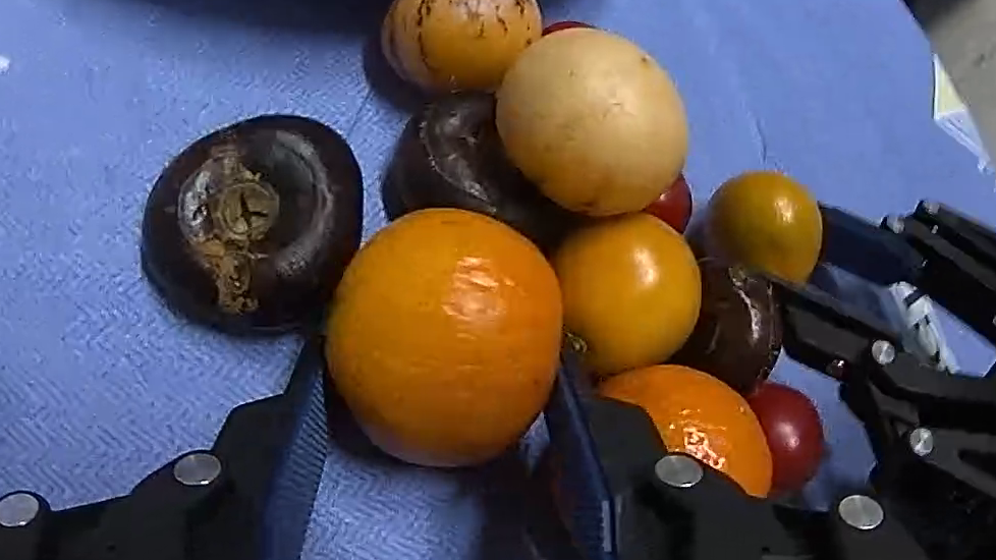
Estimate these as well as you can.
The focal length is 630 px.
Query: Which direction, right or left, is a sideways-moving arm going if it passes over the pale round fruit seen at 588,121 before the dark brown fruit seen at 252,224?
Result: left
Query: If x were measured rightward from the left edge, which of the dark brown fruit seen at 252,224 and the image centre would have the higher x, the centre or the object?
Result: the centre
Query: A scanner reads this picture one horizontal line at a time, beginning with the bottom line. Which of the pale round fruit seen at 588,121 or the dark brown fruit seen at 252,224 does it reach first?
Result: the dark brown fruit
